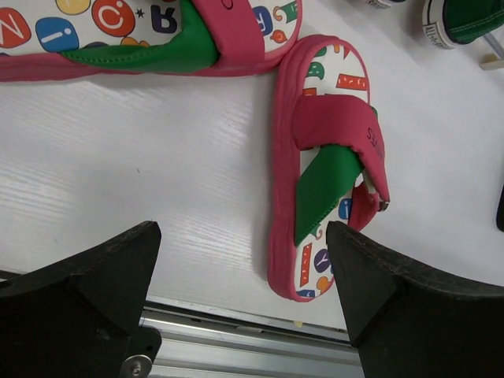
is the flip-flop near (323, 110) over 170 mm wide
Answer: nope
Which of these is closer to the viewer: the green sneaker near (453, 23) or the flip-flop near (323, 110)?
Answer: The flip-flop is in front.
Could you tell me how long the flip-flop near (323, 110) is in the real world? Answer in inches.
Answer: 9.6 in or so.
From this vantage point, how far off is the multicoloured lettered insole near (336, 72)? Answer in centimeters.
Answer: 26.8 cm.
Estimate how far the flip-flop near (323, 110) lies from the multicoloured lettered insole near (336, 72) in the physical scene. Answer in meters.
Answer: My estimate is 0.053 m.
